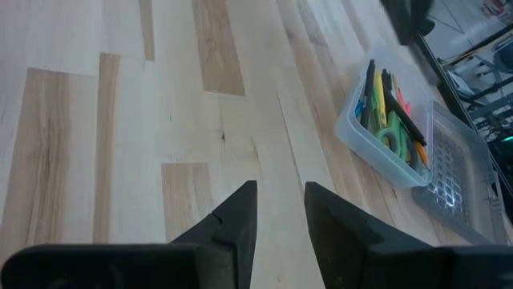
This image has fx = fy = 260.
<question>Do I correct left or right to get aligned with the box seen at x=370, y=140?
Options: right | left</question>
<answer>right</answer>
<question>How far does the TCP still need to travel forward to reach the level of the box seen at x=370, y=140?
Options: 297 mm | 180 mm</question>
<answer>180 mm</answer>
